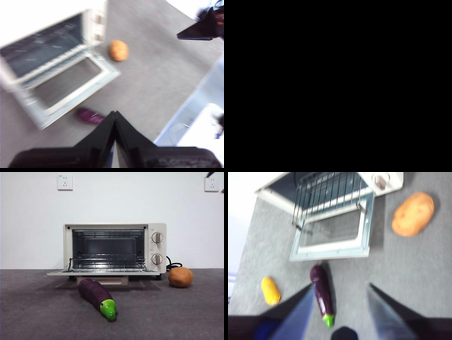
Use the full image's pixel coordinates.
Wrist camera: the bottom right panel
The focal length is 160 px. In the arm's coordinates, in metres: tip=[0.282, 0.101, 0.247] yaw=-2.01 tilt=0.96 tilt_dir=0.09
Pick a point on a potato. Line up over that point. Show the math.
Potato: at (413, 214)
Where the gripper would land: (413, 309)
Gap right in the picture ~ 0.043 m
Gap up in the picture ~ 0.166 m
Picture right, in the arm's axes = (cos(yaw), sin(yaw)) = (cos(-2.01), sin(-2.01)) = (-0.425, -0.905)
Picture up, in the arm's axes = (-sin(yaw), cos(yaw)) = (0.905, -0.425)
Move = gap right * picture right + gap up * picture up = 0.043 * (-0.425, -0.905) + 0.166 * (0.905, -0.425) = (0.132, -0.109) m
Goal = tip + move = (0.282, 0.101) + (0.132, -0.109) = (0.414, -0.008) m
Length of the move = sqrt(0.132**2 + (-0.109)**2) = 0.171 m
Lined up already (within 0.02 m)? 0.171 >= 0.02, so no
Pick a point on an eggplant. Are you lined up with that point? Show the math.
Eggplant: at (321, 294)
Where the gripper would land: (413, 309)
Gap right in the picture ~ -0.216 m
Gap up in the picture ~ 0.043 m
Picture right, in the arm's axes = (cos(yaw), sin(yaw)) = (cos(-2.01), sin(-2.01)) = (-0.425, -0.905)
Picture up, in the arm's axes = (-sin(yaw), cos(yaw)) = (0.905, -0.425)
Move = gap right * picture right + gap up * picture up = -0.216 * (-0.425, -0.905) + 0.043 * (0.905, -0.425) = (0.131, 0.177) m
Goal = tip + move = (0.282, 0.101) + (0.131, 0.177) = (0.413, 0.278) m
Length of the move = sqrt(0.131**2 + 0.177**2) = 0.220 m
Lined up (within 0.02 m)? 0.220 >= 0.02, so no
